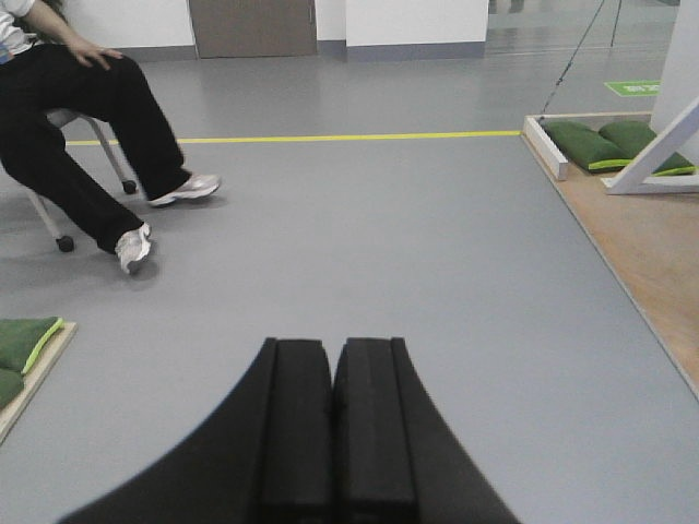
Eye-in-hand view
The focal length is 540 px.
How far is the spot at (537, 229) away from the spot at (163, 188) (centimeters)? 135.8
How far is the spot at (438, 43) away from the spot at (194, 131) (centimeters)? 189.3
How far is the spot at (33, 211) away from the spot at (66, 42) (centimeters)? 78.5
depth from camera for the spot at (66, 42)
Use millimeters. 1669
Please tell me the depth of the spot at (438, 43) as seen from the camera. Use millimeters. 3756
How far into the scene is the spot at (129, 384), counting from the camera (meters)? 1.320
